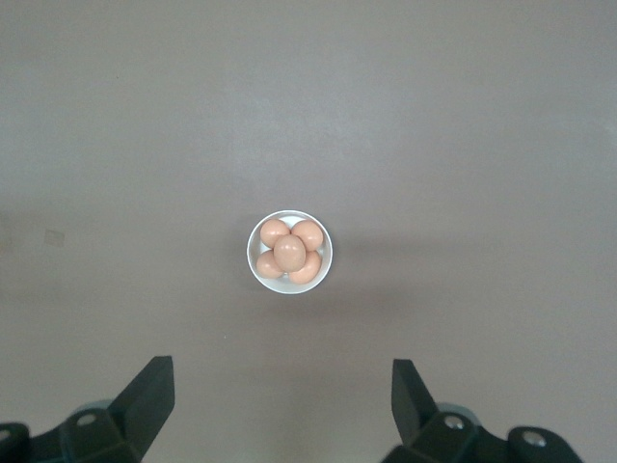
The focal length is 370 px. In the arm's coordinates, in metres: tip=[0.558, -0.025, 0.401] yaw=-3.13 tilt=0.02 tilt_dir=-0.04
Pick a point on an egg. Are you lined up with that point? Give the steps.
Egg: at (290, 253)
Spot straight below the gripper: (306, 246)
Gap right in the picture ≈ -0.021 m
Gap up in the picture ≈ -0.007 m
Picture right, in the arm's axes = (cos(yaw), sin(yaw)) = (cos(-3.13), sin(-3.13)) = (-1.000, -0.012)
Picture up, in the arm's axes = (-sin(yaw), cos(yaw)) = (0.012, -1.000)
Move = gap right * picture right + gap up * picture up = -0.021 * (-1.000, -0.012) + (-0.007) * (0.012, -1.000) = (0.021, 0.007) m
New position = tip + move = (0.558, -0.025) + (0.021, 0.007) = (0.579, -0.018) m
Length of the move = sqrt(0.021^2 + 0.007^2) = 0.022 m
Lined up (within 0.02 m)? 0.022 >= 0.02, so no
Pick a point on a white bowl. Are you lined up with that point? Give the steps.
White bowl: at (281, 285)
Spot straight below the gripper: (306, 246)
Gap right in the picture ≈ -0.036 m
Gap up in the picture ≈ -0.056 m
Picture right, in the arm's axes = (cos(yaw), sin(yaw)) = (cos(-3.13), sin(-3.13)) = (-1.000, -0.012)
Picture up, in the arm's axes = (-sin(yaw), cos(yaw)) = (0.012, -1.000)
Move = gap right * picture right + gap up * picture up = -0.036 * (-1.000, -0.012) + (-0.056) * (0.012, -1.000) = (0.035, 0.056) m
New position = tip + move = (0.558, -0.025) + (0.035, 0.056) = (0.593, 0.031) m
Length of the move = sqrt(0.035^2 + 0.056^2) = 0.066 m
Lined up (within 0.02 m)? 0.066 >= 0.02, so no
